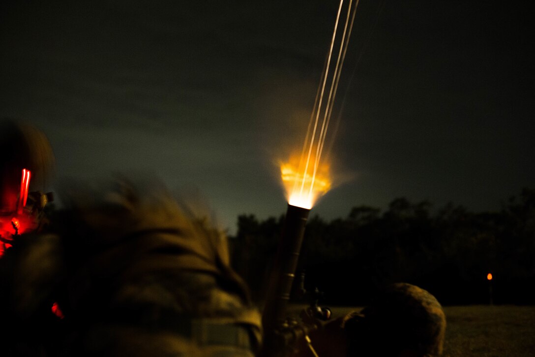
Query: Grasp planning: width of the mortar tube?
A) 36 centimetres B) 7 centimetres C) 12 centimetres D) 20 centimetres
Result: B
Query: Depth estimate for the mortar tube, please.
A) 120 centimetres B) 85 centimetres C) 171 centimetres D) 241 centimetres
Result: D
